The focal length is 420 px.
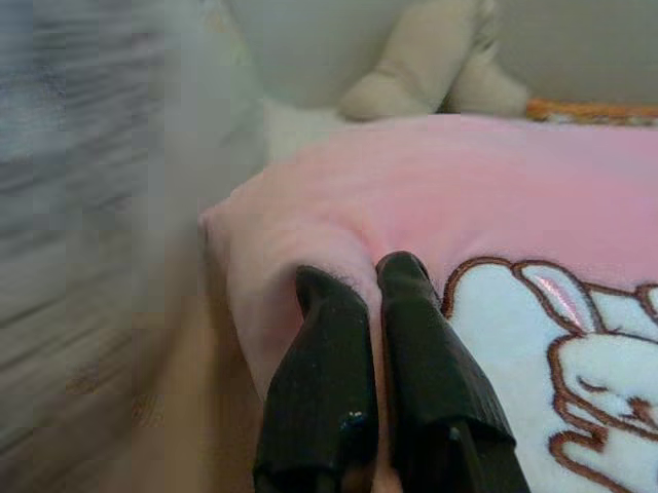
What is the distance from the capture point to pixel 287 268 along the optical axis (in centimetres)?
10.3

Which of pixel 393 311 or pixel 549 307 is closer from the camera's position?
pixel 393 311

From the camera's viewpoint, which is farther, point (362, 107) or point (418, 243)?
point (362, 107)

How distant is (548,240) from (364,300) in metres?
0.072

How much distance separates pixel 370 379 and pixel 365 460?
0.011m

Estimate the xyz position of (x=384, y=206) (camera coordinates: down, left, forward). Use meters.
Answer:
(-0.012, -0.016, 0.131)

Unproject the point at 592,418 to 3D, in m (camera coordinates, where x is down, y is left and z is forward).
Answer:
(0.035, -0.053, 0.085)

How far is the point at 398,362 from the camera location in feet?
0.219

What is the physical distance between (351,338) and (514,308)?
5.8cm

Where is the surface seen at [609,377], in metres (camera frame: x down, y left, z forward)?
(0.029, -0.062, 0.093)

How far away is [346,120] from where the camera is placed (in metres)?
0.937

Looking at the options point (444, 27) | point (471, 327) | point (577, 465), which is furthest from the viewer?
point (444, 27)

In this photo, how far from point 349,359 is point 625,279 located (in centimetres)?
9.5

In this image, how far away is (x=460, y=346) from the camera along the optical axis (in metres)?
0.068

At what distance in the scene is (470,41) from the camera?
89.3 cm

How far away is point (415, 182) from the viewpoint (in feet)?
0.477

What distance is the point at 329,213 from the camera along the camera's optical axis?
12.6cm

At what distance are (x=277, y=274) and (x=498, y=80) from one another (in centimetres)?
99.7

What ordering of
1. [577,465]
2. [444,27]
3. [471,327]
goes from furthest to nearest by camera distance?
1. [444,27]
2. [471,327]
3. [577,465]

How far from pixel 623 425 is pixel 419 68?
3.088ft

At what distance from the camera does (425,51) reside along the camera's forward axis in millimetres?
910

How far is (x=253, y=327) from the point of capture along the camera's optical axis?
0.106m

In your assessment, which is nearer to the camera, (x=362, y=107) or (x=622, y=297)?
(x=622, y=297)
